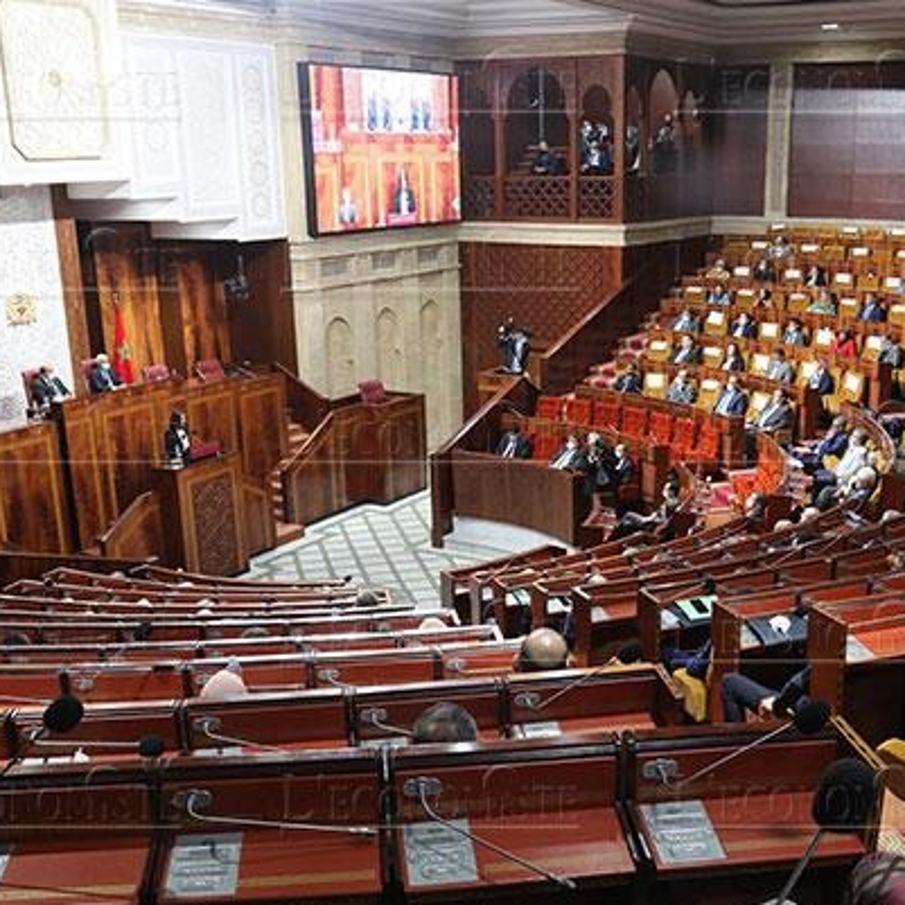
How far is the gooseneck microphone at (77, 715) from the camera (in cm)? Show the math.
Opposite edges: (25, 731), (166, 740)
Physical size parallel to the image plane: about 38.9 cm
Apparent size = sqrt((166 - 25)^2 + (740 - 731)^2) = 141 px
Focal length: about 1100 px
Distance from the camera = focal length * physical size / apparent size = 1100 * 38.9 / 141 = 303.5 cm
